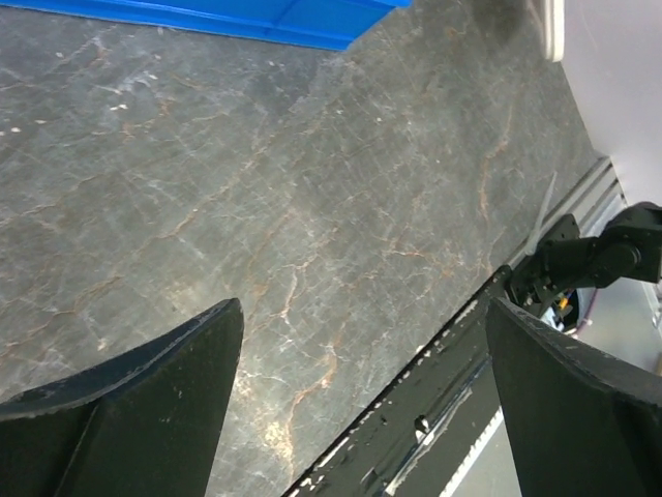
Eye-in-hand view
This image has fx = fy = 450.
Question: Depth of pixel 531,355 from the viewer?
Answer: Roughly 10.2 cm from the viewpoint.

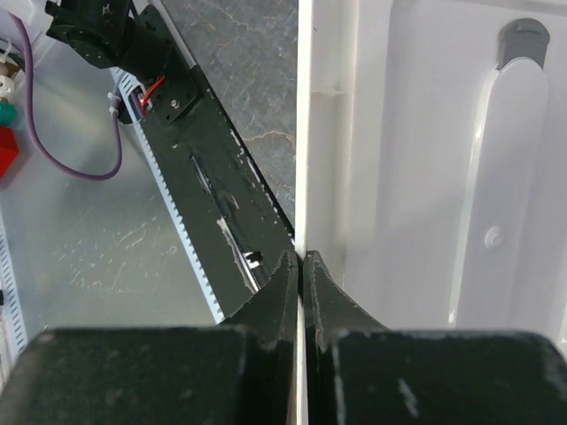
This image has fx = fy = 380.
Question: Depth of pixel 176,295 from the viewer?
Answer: Roughly 45.9 cm from the viewpoint.

